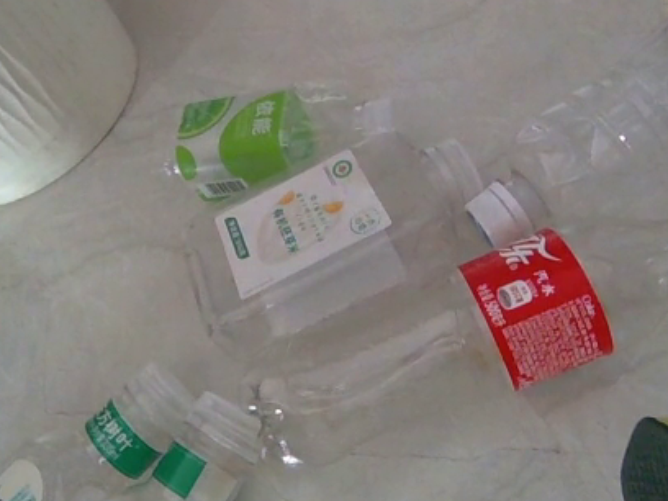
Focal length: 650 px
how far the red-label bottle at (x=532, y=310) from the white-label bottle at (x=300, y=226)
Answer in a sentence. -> Measured point to point, the red-label bottle at (x=532, y=310) and the white-label bottle at (x=300, y=226) are 12.8 centimetres apart.
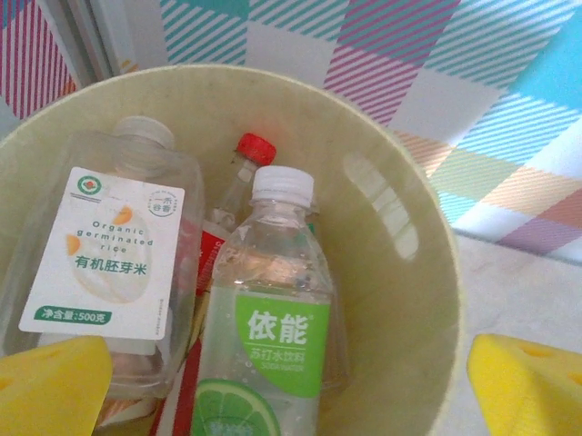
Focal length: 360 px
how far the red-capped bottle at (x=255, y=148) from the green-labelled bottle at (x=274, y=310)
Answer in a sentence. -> Measured point to point, the red-capped bottle at (x=255, y=148) and the green-labelled bottle at (x=274, y=310) are 15.8 centimetres apart.
